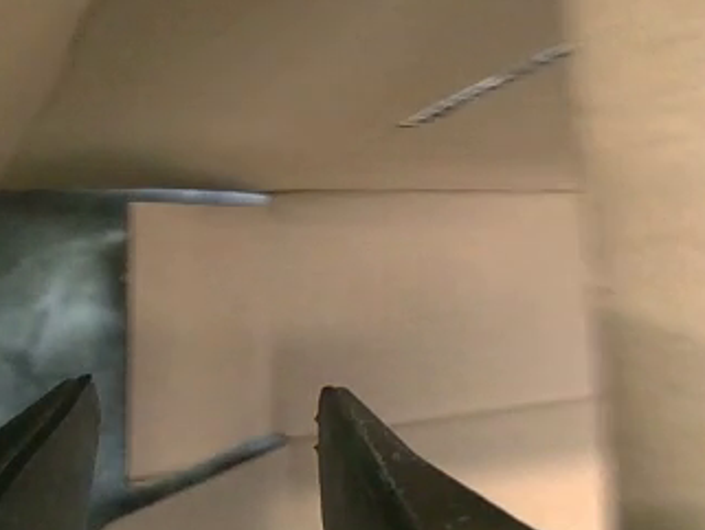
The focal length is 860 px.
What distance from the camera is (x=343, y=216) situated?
227 mm

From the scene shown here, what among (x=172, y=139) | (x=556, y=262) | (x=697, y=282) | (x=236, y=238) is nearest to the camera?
(x=697, y=282)

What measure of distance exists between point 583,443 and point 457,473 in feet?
0.169

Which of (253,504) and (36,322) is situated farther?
(253,504)

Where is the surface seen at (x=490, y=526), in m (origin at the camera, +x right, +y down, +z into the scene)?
(0.014, 0.026, 0.088)

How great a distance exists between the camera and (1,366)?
0.171 metres

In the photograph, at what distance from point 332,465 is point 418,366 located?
0.352ft

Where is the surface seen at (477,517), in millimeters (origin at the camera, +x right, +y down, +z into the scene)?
(13, 26, 90)

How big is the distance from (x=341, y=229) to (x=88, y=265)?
0.069 meters

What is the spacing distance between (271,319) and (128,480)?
0.052 meters

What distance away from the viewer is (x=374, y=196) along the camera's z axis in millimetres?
234

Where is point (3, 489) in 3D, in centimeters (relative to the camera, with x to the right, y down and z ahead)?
(-3.9, 2.5, 9.0)

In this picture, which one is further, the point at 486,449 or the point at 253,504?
the point at 486,449

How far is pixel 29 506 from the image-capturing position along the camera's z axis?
10.0 cm

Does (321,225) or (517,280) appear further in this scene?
(517,280)

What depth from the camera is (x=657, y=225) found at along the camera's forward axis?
7.9cm

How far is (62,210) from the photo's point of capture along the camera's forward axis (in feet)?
0.598

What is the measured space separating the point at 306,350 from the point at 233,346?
20mm

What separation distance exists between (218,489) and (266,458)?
1.5 centimetres

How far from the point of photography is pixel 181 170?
0.591 ft

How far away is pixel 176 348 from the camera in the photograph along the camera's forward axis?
0.638ft

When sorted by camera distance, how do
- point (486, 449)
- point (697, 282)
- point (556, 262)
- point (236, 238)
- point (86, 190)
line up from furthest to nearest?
point (556, 262) > point (486, 449) > point (236, 238) > point (86, 190) > point (697, 282)

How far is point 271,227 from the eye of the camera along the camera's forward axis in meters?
0.213
